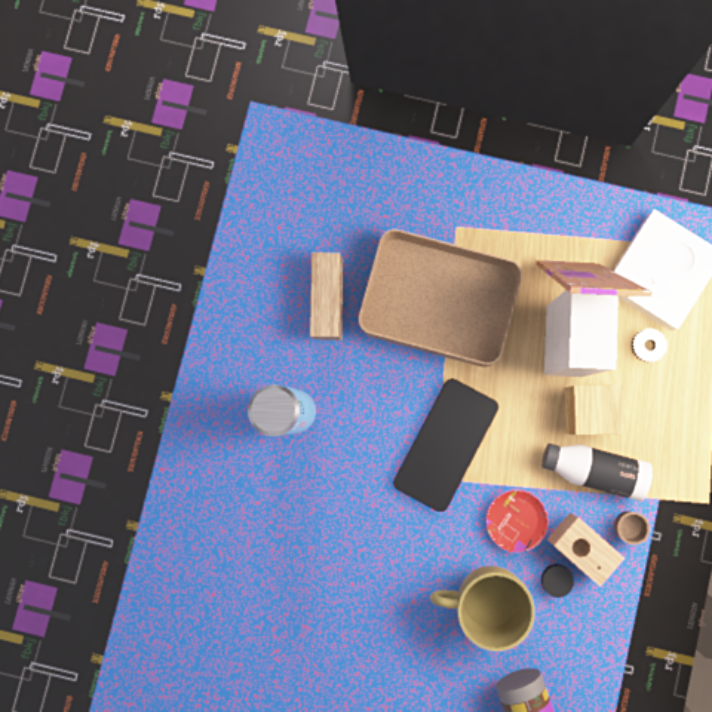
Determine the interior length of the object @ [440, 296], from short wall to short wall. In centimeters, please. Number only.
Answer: 16.6
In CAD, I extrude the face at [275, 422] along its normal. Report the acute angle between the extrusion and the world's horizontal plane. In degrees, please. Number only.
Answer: 90
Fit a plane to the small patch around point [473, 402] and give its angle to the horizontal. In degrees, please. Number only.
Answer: 0
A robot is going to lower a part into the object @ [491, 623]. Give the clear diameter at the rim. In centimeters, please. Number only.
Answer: 7.6
